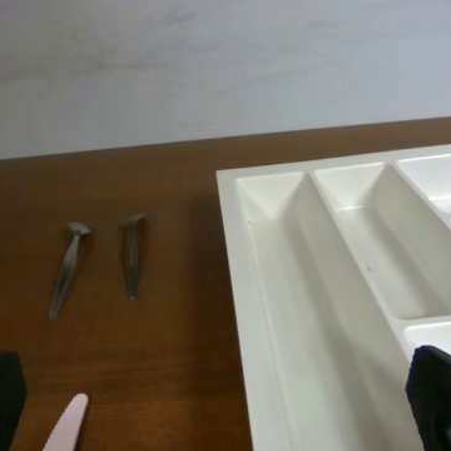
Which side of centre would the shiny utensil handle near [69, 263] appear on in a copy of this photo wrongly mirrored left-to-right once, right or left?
Right.
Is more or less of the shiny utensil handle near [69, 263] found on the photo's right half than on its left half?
Less.
